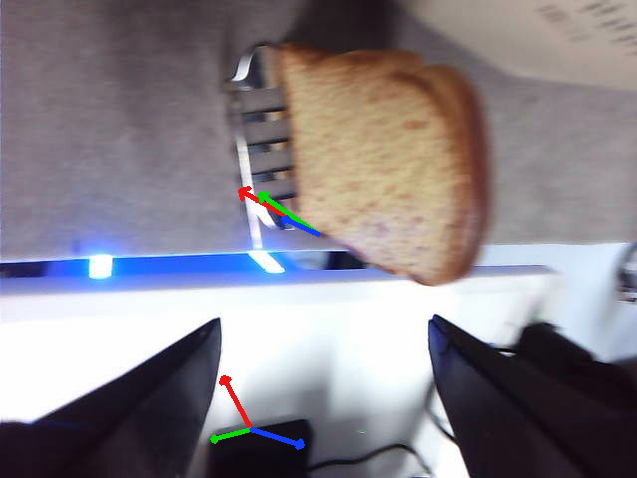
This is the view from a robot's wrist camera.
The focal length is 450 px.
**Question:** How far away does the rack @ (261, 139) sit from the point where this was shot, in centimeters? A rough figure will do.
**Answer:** 28 cm from the camera.

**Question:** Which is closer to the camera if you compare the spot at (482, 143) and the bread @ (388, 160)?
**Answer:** The spot at (482, 143) is closest.

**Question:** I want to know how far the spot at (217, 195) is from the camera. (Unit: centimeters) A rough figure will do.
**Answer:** Maybe 28 cm.

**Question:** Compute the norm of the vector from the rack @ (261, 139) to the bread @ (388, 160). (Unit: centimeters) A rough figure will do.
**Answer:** That's roughly 10 cm.

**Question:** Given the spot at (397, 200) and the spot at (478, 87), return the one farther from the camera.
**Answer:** That's the spot at (478, 87).

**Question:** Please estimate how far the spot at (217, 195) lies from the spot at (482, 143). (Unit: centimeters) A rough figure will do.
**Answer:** About 17 cm apart.

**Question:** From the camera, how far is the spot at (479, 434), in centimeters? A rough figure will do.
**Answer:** I'd estimate 10 cm.

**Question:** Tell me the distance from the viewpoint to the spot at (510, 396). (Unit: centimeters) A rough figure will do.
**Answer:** I'd say 9 cm.

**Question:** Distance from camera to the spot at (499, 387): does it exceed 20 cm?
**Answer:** No

